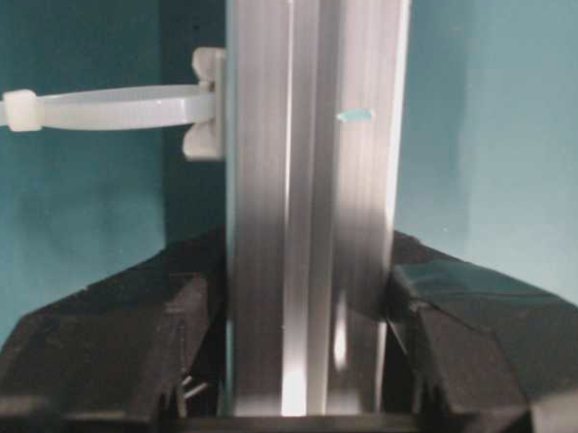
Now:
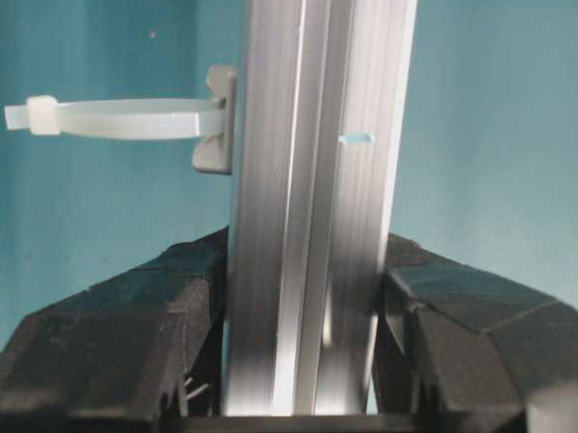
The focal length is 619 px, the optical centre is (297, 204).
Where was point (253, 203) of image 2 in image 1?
moved
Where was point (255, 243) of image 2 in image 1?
moved
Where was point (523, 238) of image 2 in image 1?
out of view
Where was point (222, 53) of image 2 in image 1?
out of view
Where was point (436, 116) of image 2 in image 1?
[542, 69]
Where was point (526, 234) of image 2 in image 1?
out of view
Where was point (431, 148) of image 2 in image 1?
[531, 134]
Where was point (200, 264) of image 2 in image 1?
on the gripper
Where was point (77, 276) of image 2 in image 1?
out of view
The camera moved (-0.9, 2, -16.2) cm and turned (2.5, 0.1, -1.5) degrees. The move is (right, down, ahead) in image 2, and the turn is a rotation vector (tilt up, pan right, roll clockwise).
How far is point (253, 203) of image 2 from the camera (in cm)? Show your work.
Match in image 1: it moved, so can't triangulate
Depth by eye ≈ 11.7 cm
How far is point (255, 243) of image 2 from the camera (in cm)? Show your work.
Match in image 1: it moved, so can't triangulate
Depth by eye ≈ 11.8 cm
